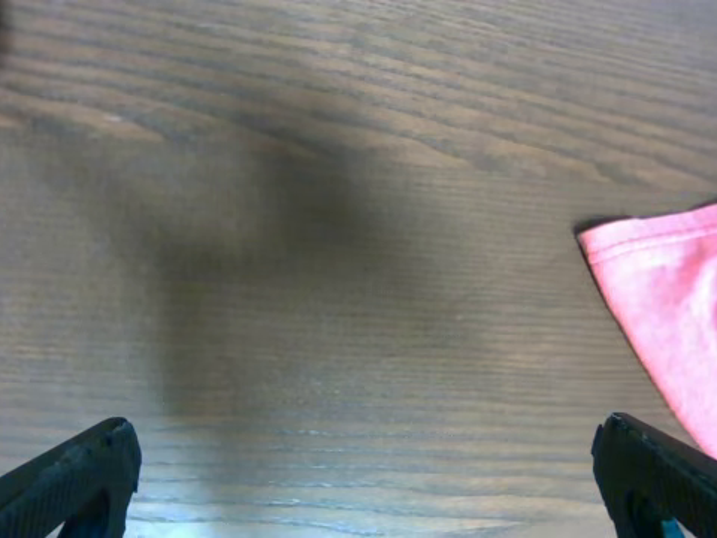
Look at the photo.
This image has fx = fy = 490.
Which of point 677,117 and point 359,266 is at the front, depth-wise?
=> point 359,266
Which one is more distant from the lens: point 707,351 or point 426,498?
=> point 707,351
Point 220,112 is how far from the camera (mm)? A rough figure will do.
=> 246
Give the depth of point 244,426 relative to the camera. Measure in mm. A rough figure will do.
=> 213
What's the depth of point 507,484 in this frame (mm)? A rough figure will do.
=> 229
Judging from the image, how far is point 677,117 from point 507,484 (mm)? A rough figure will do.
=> 254
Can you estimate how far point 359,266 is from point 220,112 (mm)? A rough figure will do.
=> 105
